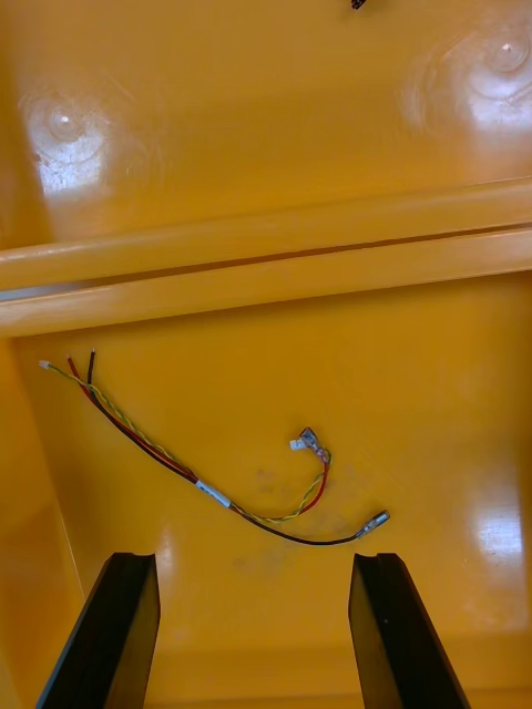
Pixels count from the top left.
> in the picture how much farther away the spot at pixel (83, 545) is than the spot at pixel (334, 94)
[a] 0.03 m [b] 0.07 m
b
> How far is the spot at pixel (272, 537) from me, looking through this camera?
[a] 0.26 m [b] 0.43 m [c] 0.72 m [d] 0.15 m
a
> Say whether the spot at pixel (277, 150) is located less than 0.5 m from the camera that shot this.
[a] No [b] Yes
b
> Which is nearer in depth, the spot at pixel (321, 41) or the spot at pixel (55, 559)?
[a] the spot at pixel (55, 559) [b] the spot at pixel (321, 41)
b
